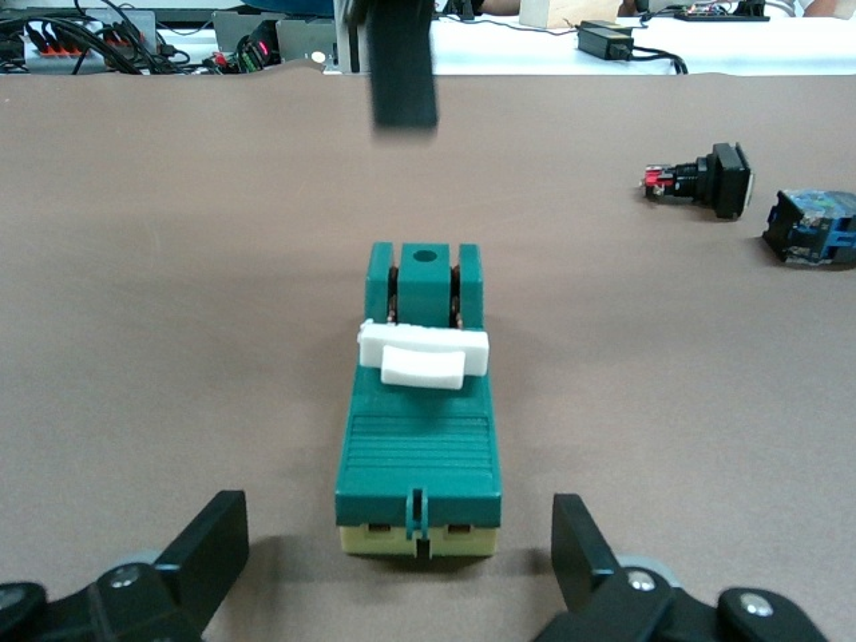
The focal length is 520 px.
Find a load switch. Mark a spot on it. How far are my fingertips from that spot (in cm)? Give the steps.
Where the fingertips would meet: pixel (399, 522), depth ≈ 16.4 cm
Load switch: pixel (420, 401), depth ≈ 15.4 cm
Ahead = object depth − fingertip depth = 15.4 − 16.4 = -1.0 cm
Right of the fingertips ≈ 0.7 cm
Down from the fingertips ≈ -4.0 cm
Straight-line distance = √(ahead² + right² + down²) = √((-1.0)² + 0.7² + (-4.0)²) = 4.2 cm
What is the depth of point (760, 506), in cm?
16.2
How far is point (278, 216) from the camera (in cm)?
32.3
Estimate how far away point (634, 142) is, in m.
0.45
